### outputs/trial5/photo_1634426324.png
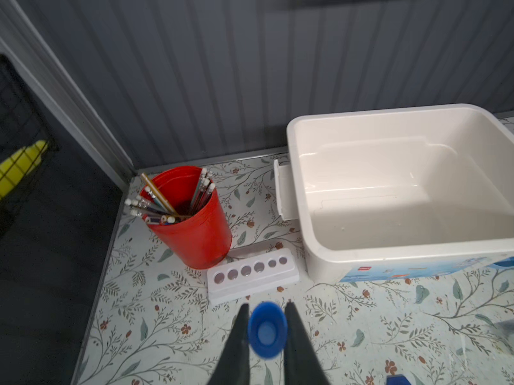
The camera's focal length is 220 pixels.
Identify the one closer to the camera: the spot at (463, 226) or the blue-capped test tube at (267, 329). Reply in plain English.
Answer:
The blue-capped test tube at (267, 329) is in front.
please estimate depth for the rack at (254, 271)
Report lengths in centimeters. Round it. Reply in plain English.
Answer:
Approximately 35 cm.
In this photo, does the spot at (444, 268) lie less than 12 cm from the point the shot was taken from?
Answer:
No.
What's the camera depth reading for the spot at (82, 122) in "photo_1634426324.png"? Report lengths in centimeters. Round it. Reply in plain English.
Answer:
About 46 cm from the camera.
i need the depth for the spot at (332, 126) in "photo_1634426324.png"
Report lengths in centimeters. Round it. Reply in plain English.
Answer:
It's about 36 cm away.
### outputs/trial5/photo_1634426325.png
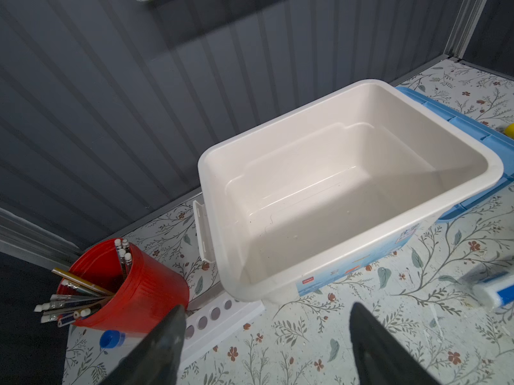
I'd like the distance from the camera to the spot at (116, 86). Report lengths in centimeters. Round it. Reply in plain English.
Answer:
Around 38 cm.
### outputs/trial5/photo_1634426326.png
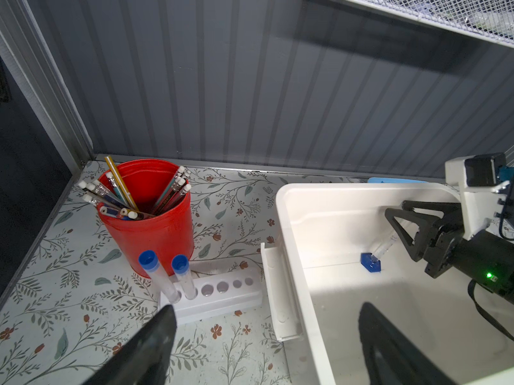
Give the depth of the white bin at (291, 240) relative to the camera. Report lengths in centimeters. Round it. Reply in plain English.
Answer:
About 24 cm from the camera.
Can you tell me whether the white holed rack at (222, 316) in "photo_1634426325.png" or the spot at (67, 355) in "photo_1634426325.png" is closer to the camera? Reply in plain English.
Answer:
The white holed rack at (222, 316) in "photo_1634426325.png" sits closer.
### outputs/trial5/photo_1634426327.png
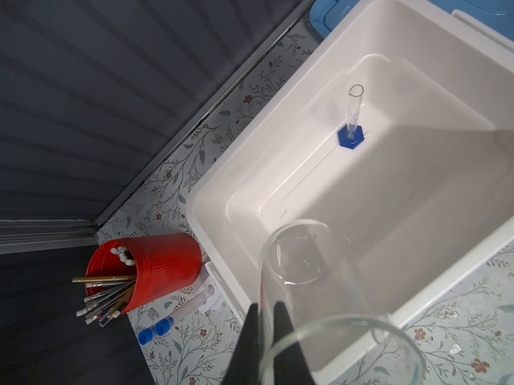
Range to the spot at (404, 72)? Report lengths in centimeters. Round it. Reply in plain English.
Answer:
It's roughly 26 cm from the lens.
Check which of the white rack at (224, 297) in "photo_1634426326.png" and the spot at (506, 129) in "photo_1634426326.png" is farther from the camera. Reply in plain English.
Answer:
The spot at (506, 129) in "photo_1634426326.png" sits farther back.
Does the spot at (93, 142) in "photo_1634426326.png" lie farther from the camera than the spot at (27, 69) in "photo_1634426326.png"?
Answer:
Yes.
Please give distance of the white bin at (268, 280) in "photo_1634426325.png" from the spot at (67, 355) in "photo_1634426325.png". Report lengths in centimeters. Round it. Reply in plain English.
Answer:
That's roughly 44 cm.
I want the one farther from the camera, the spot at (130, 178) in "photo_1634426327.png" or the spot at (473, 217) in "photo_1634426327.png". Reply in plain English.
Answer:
Looks like the spot at (130, 178) in "photo_1634426327.png".
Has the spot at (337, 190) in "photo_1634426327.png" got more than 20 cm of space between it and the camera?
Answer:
Yes.
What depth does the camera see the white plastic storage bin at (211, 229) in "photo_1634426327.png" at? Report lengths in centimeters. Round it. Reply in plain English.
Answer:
The camera is 27 cm from the white plastic storage bin at (211, 229) in "photo_1634426327.png".
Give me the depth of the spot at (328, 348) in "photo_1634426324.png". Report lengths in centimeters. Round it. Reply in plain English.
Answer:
Around 32 cm.
